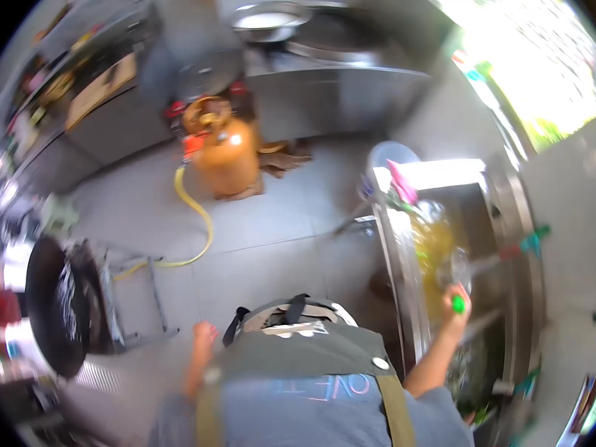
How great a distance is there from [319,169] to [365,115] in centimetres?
58.5

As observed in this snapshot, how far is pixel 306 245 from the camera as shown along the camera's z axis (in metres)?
1.334

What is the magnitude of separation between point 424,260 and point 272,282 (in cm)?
84.4

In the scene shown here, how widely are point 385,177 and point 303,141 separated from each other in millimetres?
914

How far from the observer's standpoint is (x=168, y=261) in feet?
4.095

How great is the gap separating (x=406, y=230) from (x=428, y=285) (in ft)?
0.785

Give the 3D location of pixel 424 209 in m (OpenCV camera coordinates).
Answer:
(0.484, -0.056, 0.780)

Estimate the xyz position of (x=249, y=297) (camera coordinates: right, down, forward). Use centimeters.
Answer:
(-28.7, 43.2, 126.6)

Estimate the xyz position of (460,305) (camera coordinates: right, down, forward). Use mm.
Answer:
(315, 156, 340)

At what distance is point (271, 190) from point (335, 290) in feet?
2.365

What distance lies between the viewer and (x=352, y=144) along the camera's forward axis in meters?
1.732

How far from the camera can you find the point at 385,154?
3.678ft

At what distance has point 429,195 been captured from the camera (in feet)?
2.534

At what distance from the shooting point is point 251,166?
1.249 meters

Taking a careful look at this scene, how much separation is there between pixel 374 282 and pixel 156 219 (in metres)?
1.395

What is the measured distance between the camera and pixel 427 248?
76.6 centimetres

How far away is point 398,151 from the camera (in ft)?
3.668

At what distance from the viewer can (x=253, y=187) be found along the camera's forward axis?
4.375 feet
